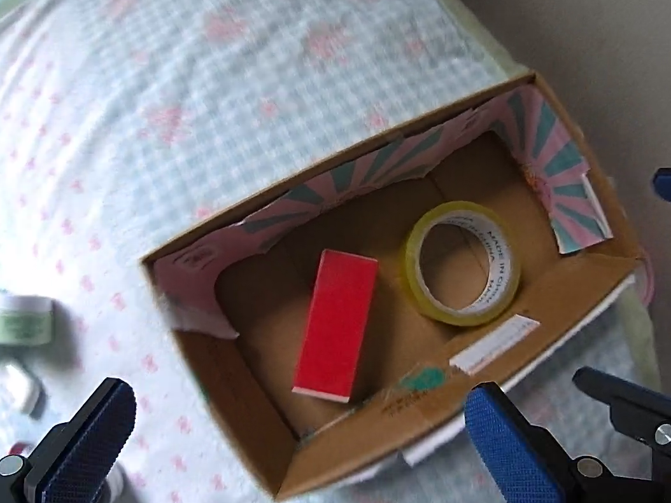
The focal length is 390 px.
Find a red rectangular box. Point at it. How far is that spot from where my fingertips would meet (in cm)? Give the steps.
Where the fingertips would meet: pixel (301, 374), depth ~ 13.1 cm
Red rectangular box: pixel (334, 328), depth ~ 27.3 cm
Forward = object depth - fingertip depth = 27.3 - 13.1 = 14.2 cm
Right of the fingertips ~ 2.3 cm
Down from the fingertips ~ 0.4 cm
Distance = sqrt(forward**2 + right**2 + down**2) = sqrt(14.2**2 + 2.3**2 + 0.4**2) = 14.4 cm
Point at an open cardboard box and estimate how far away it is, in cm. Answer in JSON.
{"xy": [353, 458], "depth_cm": 21.5}
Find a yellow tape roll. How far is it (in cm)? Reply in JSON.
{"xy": [461, 264], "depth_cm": 31.7}
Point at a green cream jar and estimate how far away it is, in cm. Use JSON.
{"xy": [19, 319], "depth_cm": 27.0}
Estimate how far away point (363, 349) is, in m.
0.31
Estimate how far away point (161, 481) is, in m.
0.30
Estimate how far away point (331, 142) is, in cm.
33.1
